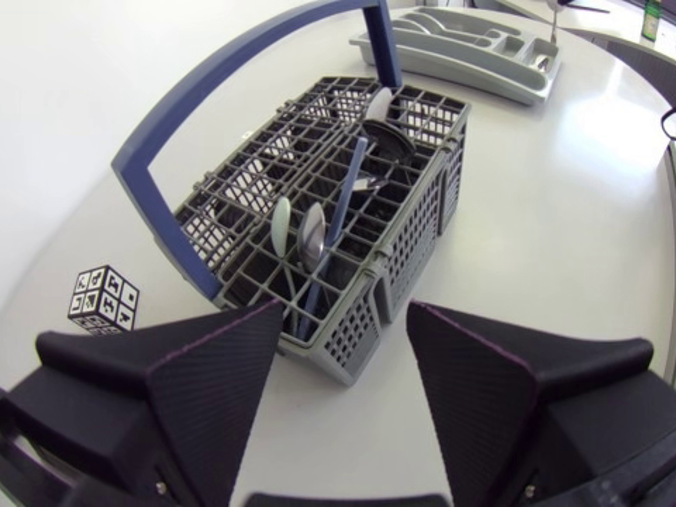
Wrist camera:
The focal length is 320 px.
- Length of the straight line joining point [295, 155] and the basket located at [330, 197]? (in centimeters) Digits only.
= 5
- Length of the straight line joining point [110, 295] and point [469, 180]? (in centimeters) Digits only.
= 41
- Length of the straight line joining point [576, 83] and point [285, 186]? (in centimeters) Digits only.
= 58
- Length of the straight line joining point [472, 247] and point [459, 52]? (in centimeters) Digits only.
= 39
